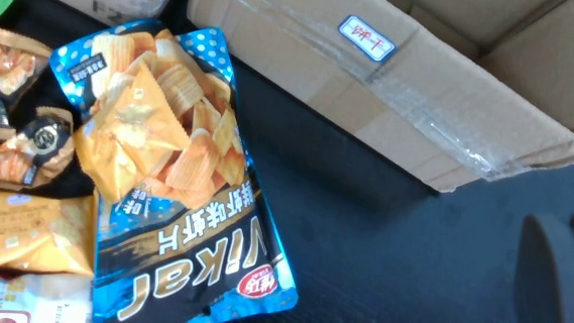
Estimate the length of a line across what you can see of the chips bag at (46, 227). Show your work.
Real size ≈ 4.8 cm
Endpoints: (44, 272), (48, 199)
Apparent size = √((48 − 44)² + (272 − 199)²) = 73 px
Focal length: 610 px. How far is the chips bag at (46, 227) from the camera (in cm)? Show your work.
Distance from the camera = focal length × real size ÷ apparent size = 610 × 4.8 ÷ 73 = 40.1 cm
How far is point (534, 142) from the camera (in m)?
0.411
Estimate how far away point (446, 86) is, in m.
0.405
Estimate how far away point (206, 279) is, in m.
0.425
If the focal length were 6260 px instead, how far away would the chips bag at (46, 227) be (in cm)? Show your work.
Distance from the camera = focal length × real size ÷ apparent size = 6260 × 4.8 ÷ 73 = 411.6 cm
